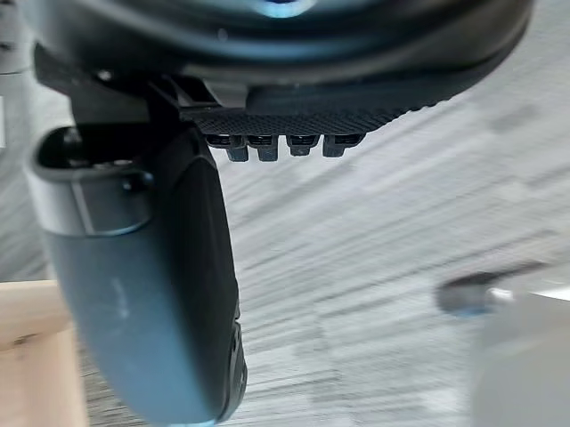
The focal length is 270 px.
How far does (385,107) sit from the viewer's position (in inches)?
2.39

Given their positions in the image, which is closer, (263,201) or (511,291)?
(511,291)

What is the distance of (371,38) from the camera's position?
1.77 inches

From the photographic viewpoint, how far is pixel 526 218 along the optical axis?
1.556ft

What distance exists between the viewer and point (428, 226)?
547 mm

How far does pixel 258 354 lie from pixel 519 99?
2.646 ft

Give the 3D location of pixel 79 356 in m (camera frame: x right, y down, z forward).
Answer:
(-0.844, 0.567, 1.075)

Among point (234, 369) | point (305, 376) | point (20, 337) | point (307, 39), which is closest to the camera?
point (307, 39)

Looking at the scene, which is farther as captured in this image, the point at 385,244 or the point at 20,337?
the point at 20,337

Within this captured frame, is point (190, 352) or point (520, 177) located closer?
point (190, 352)

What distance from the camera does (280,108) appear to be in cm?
6.0

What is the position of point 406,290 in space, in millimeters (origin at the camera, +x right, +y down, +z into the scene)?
(243, 155, 557)

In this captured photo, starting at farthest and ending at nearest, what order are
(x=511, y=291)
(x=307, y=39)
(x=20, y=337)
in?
(x=20, y=337) > (x=511, y=291) > (x=307, y=39)

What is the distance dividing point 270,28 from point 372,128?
46 mm

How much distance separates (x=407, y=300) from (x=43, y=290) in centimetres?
93.0

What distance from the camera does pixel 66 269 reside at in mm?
48

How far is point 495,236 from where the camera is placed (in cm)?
49.3

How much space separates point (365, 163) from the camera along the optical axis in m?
0.621

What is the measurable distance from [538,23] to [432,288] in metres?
0.541

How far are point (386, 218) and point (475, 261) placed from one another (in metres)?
0.179

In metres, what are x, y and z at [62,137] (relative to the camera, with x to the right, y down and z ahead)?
(-0.042, -0.015, 0.050)

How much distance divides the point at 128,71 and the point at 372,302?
61.8 centimetres

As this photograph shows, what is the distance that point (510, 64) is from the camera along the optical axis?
0.504 metres
